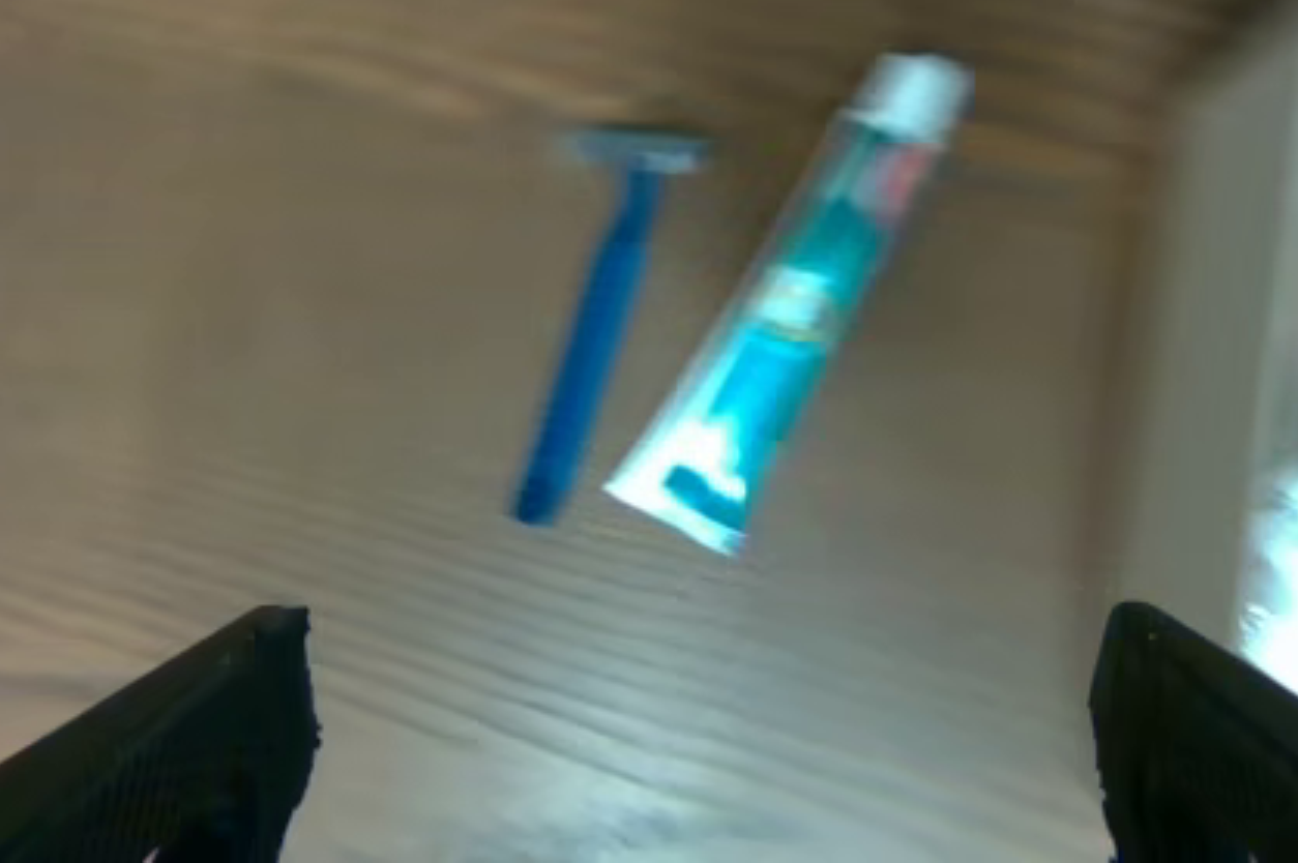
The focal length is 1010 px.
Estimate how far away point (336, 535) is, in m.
0.294
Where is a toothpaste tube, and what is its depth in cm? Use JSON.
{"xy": [694, 470], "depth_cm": 27.4}
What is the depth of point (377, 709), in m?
0.288
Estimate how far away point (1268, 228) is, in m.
0.219
